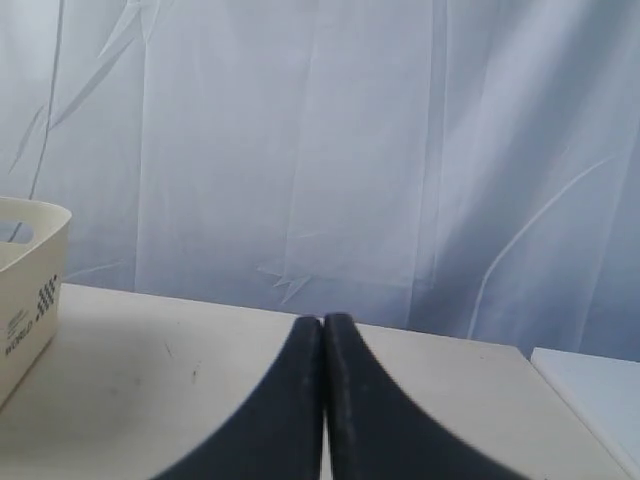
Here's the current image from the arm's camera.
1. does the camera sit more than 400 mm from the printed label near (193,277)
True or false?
I can't see the printed label here.
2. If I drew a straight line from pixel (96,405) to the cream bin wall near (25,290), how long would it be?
approx. 125 mm
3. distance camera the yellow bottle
I can't find the yellow bottle in this picture.
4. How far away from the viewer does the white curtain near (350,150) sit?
approx. 773 mm
